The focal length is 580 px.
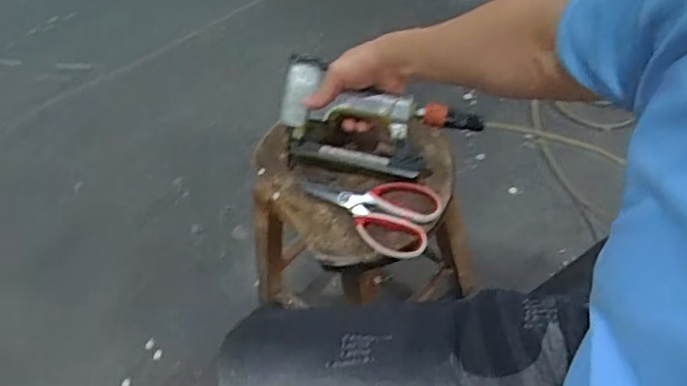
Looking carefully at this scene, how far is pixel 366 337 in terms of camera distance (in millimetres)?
536

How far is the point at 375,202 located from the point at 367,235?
4.5 cm

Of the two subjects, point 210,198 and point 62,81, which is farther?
point 62,81

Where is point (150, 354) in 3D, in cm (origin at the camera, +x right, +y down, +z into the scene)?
(-36.8, 30.8, 111.0)

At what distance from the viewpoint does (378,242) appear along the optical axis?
0.709m

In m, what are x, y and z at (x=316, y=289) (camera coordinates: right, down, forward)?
(-0.052, 0.187, 1.130)

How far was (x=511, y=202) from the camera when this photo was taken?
1219mm

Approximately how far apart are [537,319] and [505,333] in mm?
31

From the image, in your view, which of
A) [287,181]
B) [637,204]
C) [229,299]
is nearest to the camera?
[637,204]

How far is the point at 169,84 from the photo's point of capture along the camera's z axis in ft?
5.120

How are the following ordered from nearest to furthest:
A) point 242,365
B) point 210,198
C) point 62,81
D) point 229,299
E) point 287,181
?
1. point 242,365
2. point 287,181
3. point 229,299
4. point 210,198
5. point 62,81

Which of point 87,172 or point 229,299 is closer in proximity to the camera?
point 229,299

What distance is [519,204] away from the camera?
47.91 inches

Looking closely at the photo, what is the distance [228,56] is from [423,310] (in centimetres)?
112.7

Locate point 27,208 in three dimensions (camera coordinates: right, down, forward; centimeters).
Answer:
(-73.1, 3.5, 134.6)

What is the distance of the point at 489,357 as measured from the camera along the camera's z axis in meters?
0.499

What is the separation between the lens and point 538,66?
54.0 cm

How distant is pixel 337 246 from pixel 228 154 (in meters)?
0.586

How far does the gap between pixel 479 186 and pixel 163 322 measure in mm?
695

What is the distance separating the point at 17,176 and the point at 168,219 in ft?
1.235

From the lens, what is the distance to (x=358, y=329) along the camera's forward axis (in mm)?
542

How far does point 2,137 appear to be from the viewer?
134.6cm

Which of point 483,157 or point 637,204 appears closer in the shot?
point 637,204
